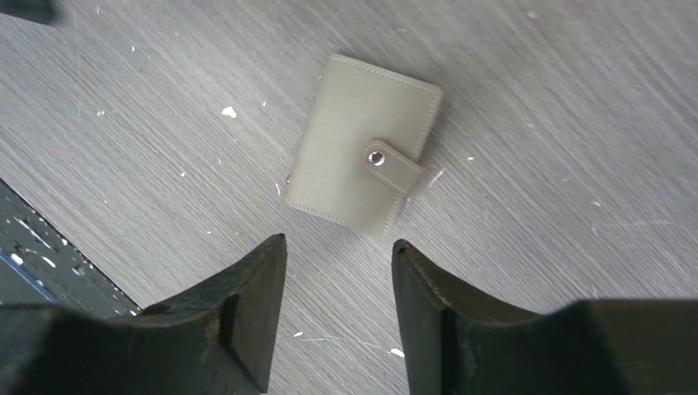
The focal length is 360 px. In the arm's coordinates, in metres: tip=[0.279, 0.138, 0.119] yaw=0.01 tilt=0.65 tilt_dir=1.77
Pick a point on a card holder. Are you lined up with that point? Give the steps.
Card holder: at (352, 180)
Spot straight below the gripper: (358, 197)
Offset right in the image ≈ -0.004 m
Offset up in the image ≈ 0.012 m
Image right, in the arm's axes = (cos(yaw), sin(yaw)) = (cos(0.01), sin(0.01)) = (1.000, 0.010)
Image up, in the arm's axes = (-sin(yaw), cos(yaw)) = (-0.010, 1.000)
Move = offset right * image right + offset up * image up = -0.004 * (1.000, 0.010) + 0.012 * (-0.010, 1.000) = (-0.004, 0.012) m
Target = tip + move = (0.279, 0.138) + (-0.004, 0.012) = (0.275, 0.150) m
Distance to move = sqrt((-0.004)^2 + 0.012^2) = 0.013 m
Lined up (within 0.02 m)? 0.013 < 0.02, so yes
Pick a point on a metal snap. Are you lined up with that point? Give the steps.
Metal snap: at (376, 158)
Spot straight below the gripper: (358, 197)
Offset right in the image ≈ 0.011 m
Offset up in the image ≈ 0.027 m
Image right, in the arm's axes = (cos(yaw), sin(yaw)) = (cos(0.01), sin(0.01)) = (1.000, 0.010)
Image up, in the arm's axes = (-sin(yaw), cos(yaw)) = (-0.010, 1.000)
Move = offset right * image right + offset up * image up = 0.011 * (1.000, 0.010) + 0.027 * (-0.010, 1.000) = (0.011, 0.027) m
Target = tip + move = (0.279, 0.138) + (0.011, 0.027) = (0.290, 0.165) m
Distance to move = sqrt(0.011^2 + 0.027^2) = 0.029 m
Lined up (within 0.02 m)? 0.029 >= 0.02, so no
